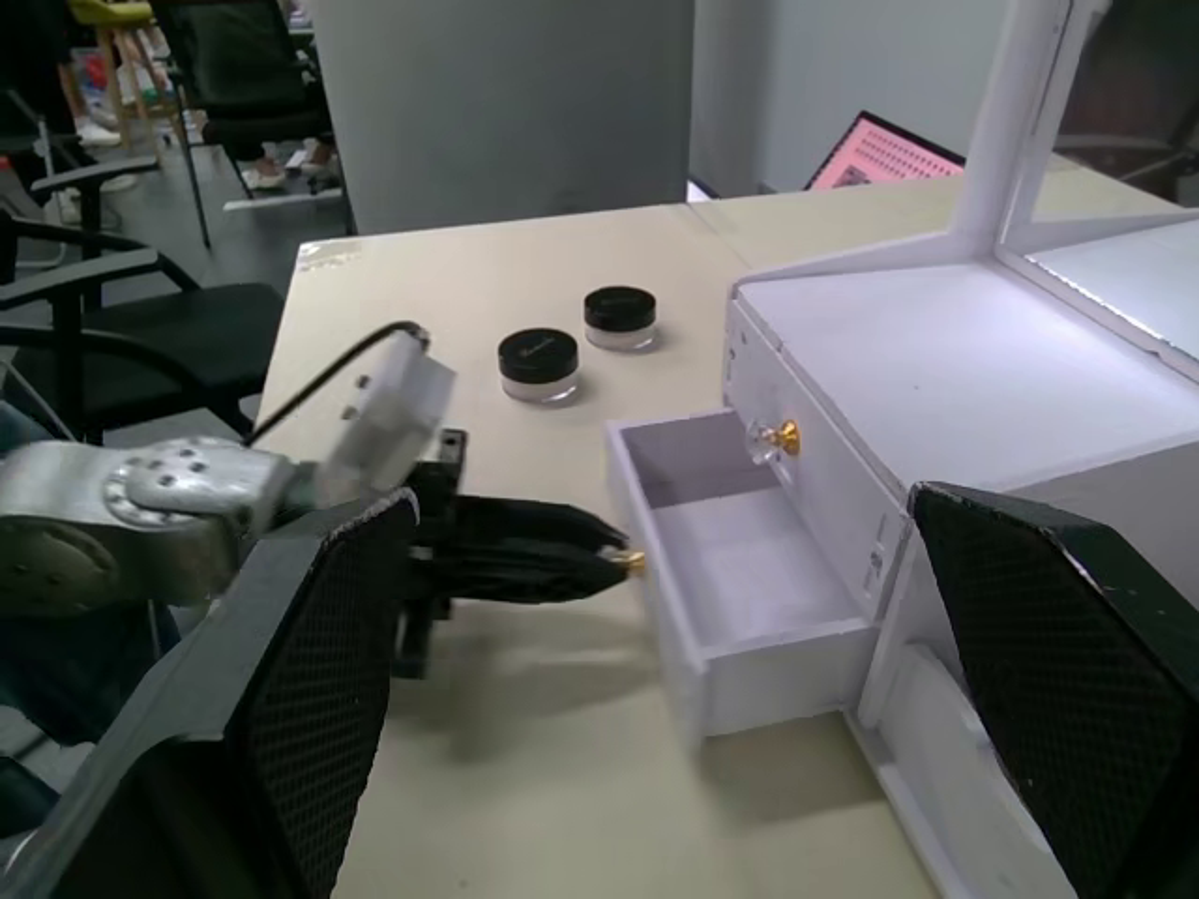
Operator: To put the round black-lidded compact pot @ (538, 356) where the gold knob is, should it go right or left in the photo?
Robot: right
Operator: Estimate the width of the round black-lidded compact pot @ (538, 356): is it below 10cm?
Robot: yes
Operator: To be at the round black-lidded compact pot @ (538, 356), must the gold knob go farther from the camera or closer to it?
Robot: farther
